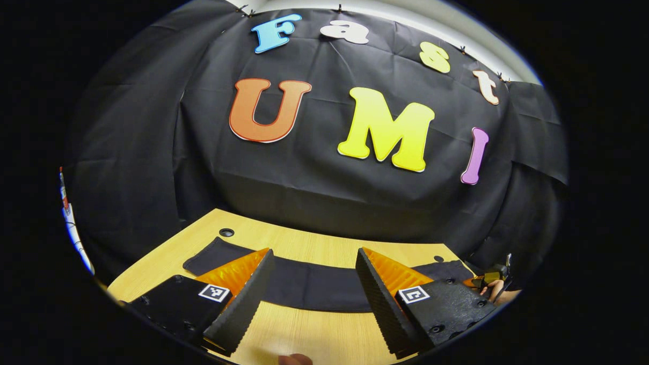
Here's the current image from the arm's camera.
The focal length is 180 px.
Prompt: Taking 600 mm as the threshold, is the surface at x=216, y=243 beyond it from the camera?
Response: no

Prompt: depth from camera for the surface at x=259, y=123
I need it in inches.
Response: 21.4

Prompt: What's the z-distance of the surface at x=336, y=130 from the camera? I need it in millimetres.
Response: 549

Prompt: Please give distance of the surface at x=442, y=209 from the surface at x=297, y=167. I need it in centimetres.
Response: 63.2

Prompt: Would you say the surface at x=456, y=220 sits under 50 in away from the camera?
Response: yes

